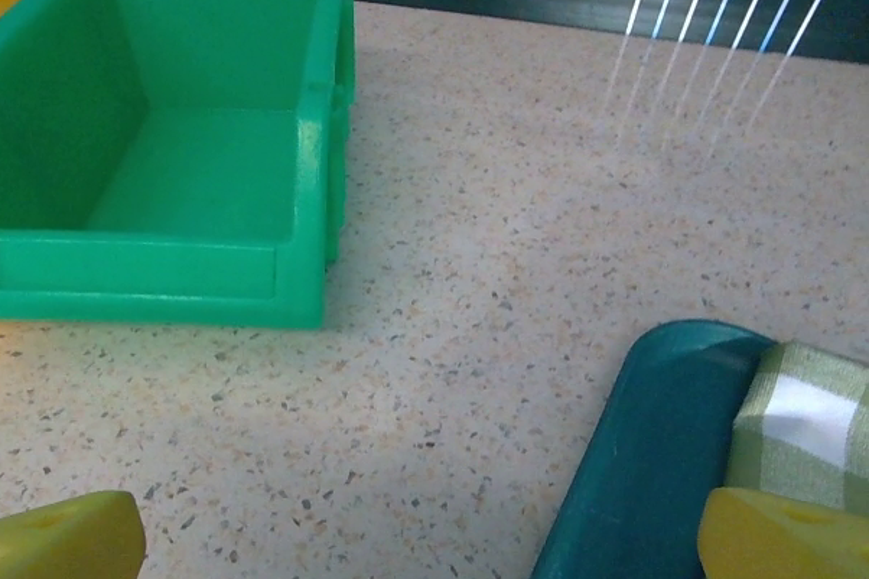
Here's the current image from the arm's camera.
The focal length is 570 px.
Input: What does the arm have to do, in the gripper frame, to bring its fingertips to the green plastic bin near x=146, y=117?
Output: Left by 13.8 cm, then up by 3.4 cm, then forward by 23.4 cm
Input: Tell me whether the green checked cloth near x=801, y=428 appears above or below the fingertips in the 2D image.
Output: Above
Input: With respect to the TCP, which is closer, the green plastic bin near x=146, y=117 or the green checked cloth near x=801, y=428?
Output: The green checked cloth
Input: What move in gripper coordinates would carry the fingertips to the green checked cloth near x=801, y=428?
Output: Right by 12.3 cm, then down by 4.1 cm, then forward by 7.6 cm
